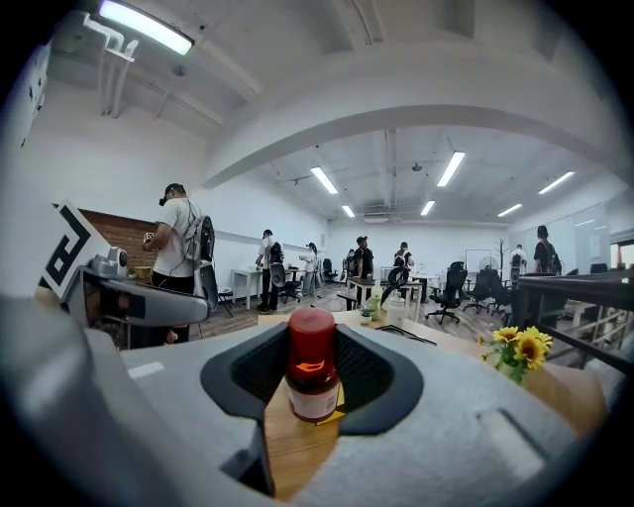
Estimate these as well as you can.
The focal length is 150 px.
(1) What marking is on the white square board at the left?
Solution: It has a bold black angular pattern on it.
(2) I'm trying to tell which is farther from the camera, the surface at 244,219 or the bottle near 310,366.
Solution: The surface at 244,219.
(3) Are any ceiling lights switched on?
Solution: Yes, several ceiling lights are on.
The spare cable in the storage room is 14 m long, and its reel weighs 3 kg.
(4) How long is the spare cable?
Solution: 14 m
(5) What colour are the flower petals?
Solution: Yellow
